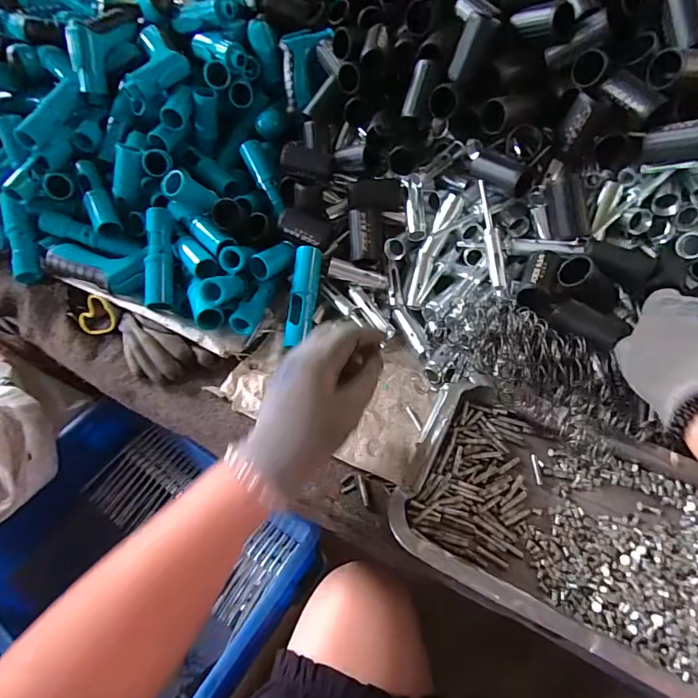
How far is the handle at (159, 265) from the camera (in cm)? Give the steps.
Opposite edges: (159, 207), (159, 309)
Actual span ≈ 11.7 cm
Apparent span = 309 − 207 = 102 px
Focal length ≈ 440 px
Distance from the camera = focal length × actual span / apparent span = 440 × 11.7 / 102 = 50.5 cm
